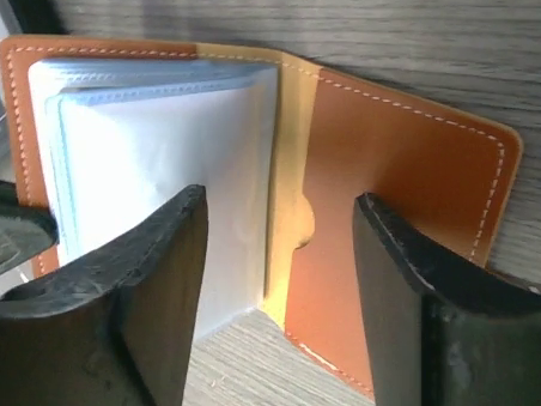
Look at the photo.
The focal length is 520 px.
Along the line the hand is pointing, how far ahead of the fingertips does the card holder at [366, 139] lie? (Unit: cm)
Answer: 1.3 cm.
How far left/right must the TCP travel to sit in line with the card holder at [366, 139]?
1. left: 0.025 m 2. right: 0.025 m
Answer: 2.
